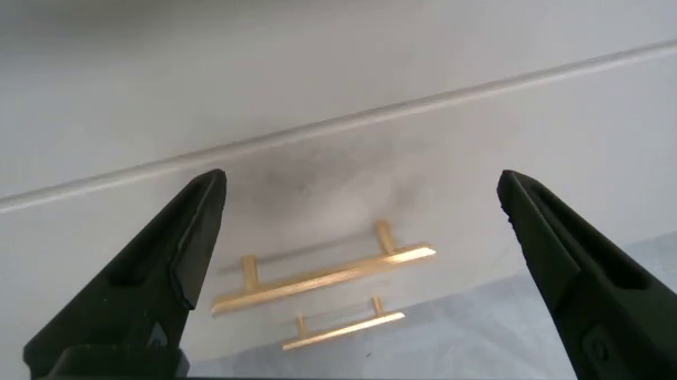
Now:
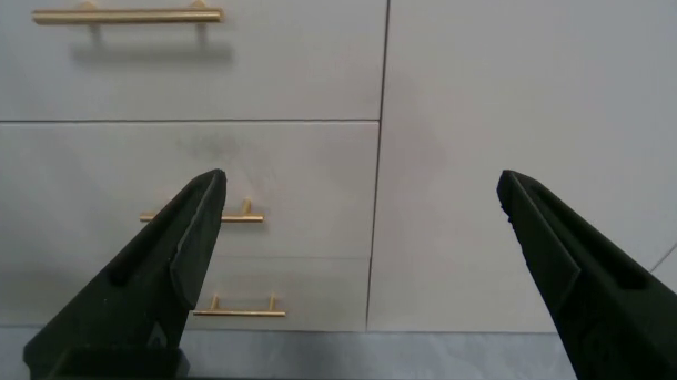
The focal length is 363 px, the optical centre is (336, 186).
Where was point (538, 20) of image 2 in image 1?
out of view
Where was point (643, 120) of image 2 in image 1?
out of view
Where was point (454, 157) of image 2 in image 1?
out of view
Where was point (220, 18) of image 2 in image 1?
out of view
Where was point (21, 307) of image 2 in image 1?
out of view
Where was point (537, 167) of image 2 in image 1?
out of view
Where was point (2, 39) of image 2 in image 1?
out of view
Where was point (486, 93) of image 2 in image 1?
out of view
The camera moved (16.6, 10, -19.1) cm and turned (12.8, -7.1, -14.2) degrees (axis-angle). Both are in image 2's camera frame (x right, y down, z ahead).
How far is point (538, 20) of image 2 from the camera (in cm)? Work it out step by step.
Match in image 1: out of view, so can't triangulate
Depth ≈ 29.3 cm
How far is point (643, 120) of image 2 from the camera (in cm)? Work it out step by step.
Match in image 1: out of view, so can't triangulate
Depth ≈ 36.8 cm
